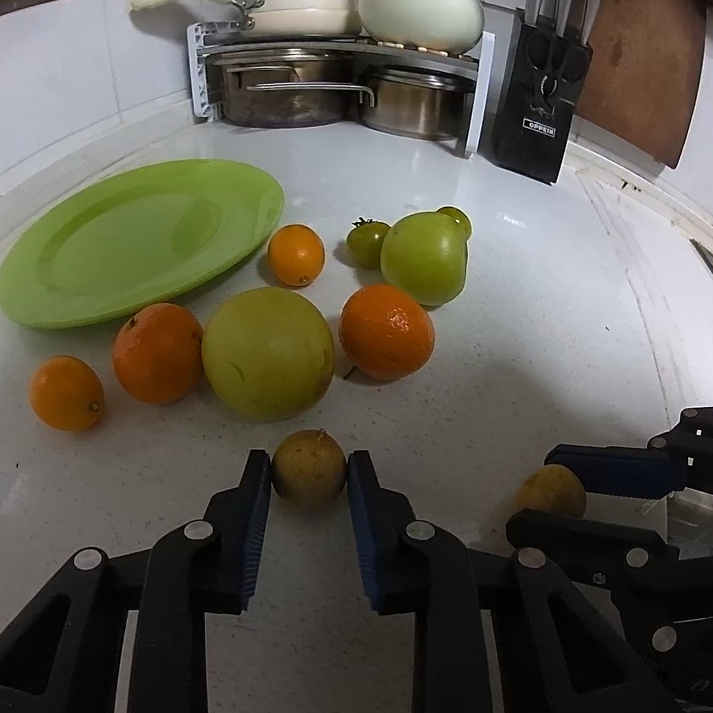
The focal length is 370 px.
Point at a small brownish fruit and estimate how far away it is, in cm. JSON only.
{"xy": [310, 470], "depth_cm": 10.9}
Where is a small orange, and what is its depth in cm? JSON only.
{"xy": [66, 393], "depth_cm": 12.8}
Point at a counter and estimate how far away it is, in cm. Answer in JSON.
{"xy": [525, 331], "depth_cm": 18.4}
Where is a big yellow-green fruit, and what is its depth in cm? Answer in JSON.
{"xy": [268, 352], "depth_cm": 11.8}
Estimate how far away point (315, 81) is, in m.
0.38
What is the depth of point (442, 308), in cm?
19.3
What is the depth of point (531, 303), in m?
0.20
